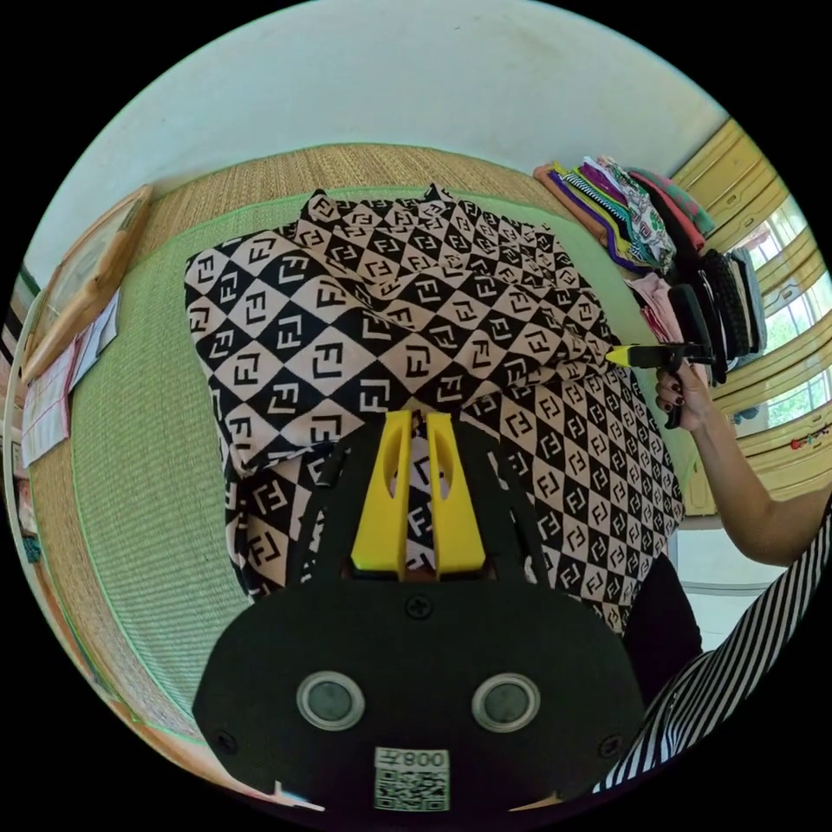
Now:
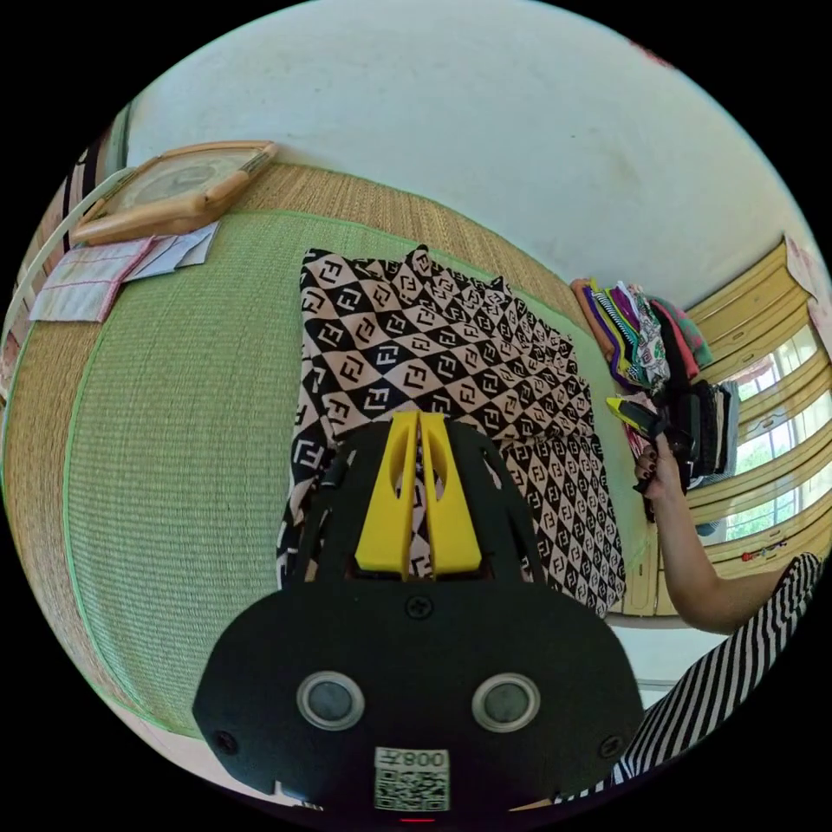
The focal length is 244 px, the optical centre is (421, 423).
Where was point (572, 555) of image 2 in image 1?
[615, 495]
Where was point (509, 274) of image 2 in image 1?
[449, 181]
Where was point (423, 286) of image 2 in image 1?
[332, 233]
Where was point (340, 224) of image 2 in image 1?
[228, 217]
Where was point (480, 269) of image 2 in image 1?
[409, 186]
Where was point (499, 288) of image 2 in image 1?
[434, 196]
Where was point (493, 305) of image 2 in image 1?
[433, 218]
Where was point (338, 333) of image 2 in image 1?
[229, 335]
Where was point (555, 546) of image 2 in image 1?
[592, 492]
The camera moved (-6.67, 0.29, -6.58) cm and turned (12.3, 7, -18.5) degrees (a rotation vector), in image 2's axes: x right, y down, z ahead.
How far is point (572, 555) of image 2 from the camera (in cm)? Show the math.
Match in image 1: (615, 495)
Lens distortion: too large to triangulate
Depth by eye ≈ 29.4 cm
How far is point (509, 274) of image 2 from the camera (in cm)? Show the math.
Match in image 1: (449, 181)
Lens distortion: too large to triangulate
Depth by eye ≈ 50.0 cm
